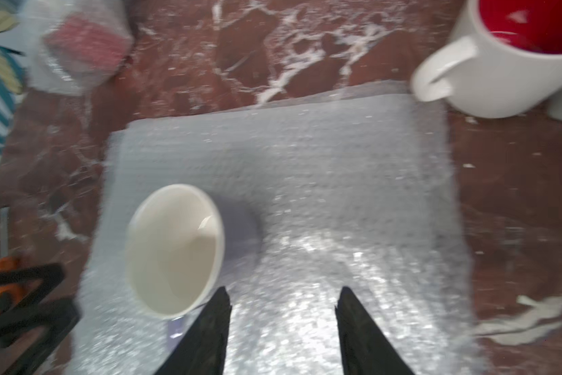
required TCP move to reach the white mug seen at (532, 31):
Right: 21 cm, up: 10 cm, forward: 16 cm
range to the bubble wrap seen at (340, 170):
23 cm
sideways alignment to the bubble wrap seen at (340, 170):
Right: 6 cm
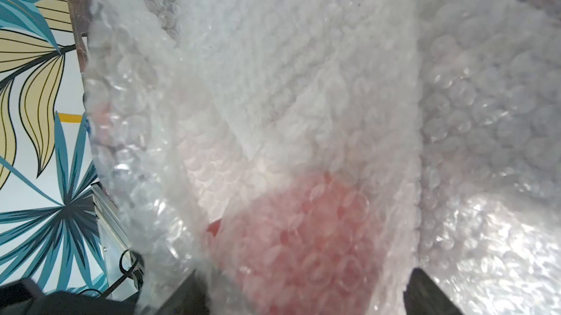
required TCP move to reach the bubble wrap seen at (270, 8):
Left: 2 cm, up: 7 cm, forward: 10 cm
